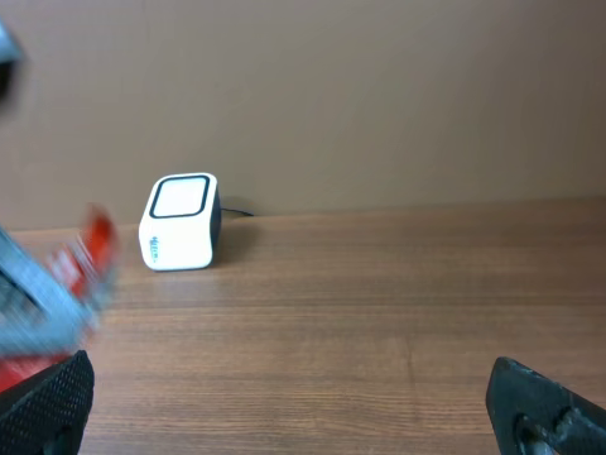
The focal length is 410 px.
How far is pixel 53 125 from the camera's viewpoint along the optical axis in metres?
0.598

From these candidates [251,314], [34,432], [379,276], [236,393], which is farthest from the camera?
[379,276]

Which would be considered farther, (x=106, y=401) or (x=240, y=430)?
(x=106, y=401)

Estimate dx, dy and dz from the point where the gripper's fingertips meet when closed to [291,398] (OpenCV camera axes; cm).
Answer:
(-0.7, 10.1, 23.0)

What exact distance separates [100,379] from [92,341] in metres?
0.061

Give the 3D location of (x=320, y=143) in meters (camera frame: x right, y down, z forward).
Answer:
(0.024, -0.122, 0.596)

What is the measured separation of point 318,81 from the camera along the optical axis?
55.8cm

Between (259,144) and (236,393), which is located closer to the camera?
(236,393)

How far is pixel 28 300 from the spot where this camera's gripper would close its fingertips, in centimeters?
9.0

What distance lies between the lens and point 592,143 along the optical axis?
0.580 metres

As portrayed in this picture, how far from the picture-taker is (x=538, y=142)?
0.583 m

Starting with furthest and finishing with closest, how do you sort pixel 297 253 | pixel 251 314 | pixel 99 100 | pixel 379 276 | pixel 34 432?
1. pixel 99 100
2. pixel 297 253
3. pixel 379 276
4. pixel 251 314
5. pixel 34 432

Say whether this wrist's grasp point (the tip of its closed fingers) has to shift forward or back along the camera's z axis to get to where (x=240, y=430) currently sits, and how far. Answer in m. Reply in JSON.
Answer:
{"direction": "forward", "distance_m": 0.207}

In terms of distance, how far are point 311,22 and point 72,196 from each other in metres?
0.458

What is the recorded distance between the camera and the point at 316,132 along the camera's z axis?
1.930 feet

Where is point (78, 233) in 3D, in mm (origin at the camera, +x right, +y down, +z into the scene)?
(-363, 9, 650)

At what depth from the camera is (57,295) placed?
13.1cm

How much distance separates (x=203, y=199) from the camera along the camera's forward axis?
53.4 cm

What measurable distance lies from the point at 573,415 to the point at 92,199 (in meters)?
0.703

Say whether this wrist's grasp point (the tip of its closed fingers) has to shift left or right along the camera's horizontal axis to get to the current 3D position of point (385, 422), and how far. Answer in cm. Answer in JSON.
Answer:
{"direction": "right", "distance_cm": 6.3}

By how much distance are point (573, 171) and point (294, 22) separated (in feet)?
1.471

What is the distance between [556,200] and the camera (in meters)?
0.614

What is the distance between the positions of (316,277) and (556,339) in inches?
9.48

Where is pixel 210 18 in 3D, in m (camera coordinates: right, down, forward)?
(-0.121, -0.273, 0.527)

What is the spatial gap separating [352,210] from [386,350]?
0.307m

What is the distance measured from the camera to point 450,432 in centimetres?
28.7
